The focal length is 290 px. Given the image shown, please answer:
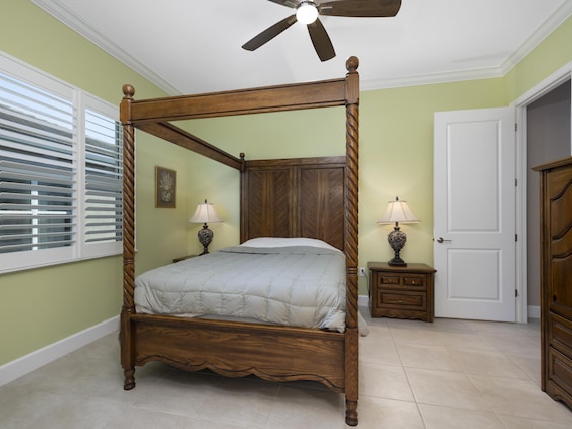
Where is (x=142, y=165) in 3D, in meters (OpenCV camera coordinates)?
(-1.65, -0.56, 3.28)

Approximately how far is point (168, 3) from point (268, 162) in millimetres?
2031

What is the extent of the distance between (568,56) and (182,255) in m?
4.55

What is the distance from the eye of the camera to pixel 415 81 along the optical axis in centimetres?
356

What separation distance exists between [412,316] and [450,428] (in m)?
1.68

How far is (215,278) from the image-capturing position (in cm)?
185

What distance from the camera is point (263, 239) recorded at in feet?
12.0

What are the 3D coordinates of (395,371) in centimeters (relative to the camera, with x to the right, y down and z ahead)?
(80, 115, 215)

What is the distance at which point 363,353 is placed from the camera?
243 centimetres

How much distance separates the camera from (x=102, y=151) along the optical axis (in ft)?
8.81

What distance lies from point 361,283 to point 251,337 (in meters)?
2.36

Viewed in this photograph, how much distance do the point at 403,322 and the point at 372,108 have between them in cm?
257

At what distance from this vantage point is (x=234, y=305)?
5.65 feet

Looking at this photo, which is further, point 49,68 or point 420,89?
point 420,89

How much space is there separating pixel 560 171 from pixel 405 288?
181 cm

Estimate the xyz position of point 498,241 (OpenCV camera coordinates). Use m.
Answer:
(2.28, 0.29, 3.20)

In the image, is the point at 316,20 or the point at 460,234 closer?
the point at 316,20

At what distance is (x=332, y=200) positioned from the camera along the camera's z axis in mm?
3702

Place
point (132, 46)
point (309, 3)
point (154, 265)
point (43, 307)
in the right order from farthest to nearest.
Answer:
point (154, 265)
point (132, 46)
point (43, 307)
point (309, 3)

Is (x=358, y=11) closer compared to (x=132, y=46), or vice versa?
(x=358, y=11)

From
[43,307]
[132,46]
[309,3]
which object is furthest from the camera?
[132,46]

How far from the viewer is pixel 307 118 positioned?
391 cm

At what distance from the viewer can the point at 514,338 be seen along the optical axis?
2.78 meters
